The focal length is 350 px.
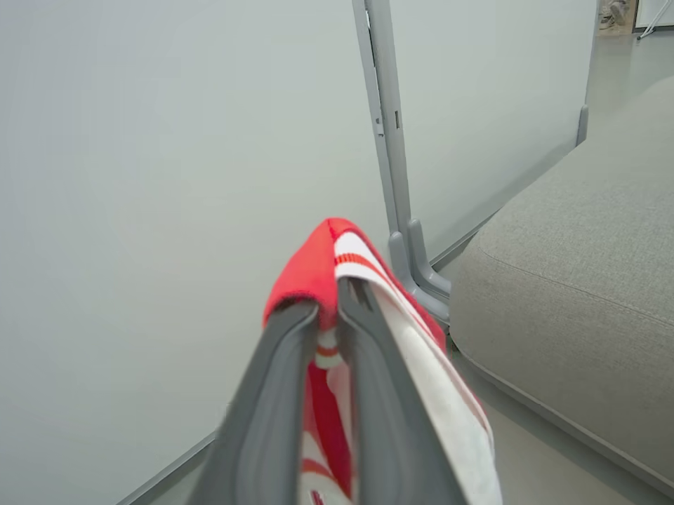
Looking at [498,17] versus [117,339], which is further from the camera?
[498,17]

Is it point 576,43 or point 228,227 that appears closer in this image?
point 228,227

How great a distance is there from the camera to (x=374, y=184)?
28.08 inches

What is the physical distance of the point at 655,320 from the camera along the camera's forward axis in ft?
1.278

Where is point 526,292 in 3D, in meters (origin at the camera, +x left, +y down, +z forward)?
(-0.263, 0.055, 0.489)

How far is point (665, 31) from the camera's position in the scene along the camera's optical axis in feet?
9.942

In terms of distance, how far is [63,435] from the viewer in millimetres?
471

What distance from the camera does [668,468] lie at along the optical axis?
421 mm

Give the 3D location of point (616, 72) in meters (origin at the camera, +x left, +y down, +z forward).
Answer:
(-2.071, -1.335, 2.513)

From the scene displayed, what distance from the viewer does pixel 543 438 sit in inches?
23.85

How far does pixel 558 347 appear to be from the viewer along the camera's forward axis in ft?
1.531

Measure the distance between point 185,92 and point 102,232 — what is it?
0.214 meters

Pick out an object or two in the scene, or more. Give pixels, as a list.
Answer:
- clothing (316, 266)

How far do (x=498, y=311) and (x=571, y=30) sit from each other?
3.335 feet

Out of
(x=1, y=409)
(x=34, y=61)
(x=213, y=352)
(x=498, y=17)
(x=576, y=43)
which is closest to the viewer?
(x=34, y=61)

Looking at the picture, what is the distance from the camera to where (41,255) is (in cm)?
38.7

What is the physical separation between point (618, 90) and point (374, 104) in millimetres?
2470

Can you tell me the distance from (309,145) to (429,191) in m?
0.372
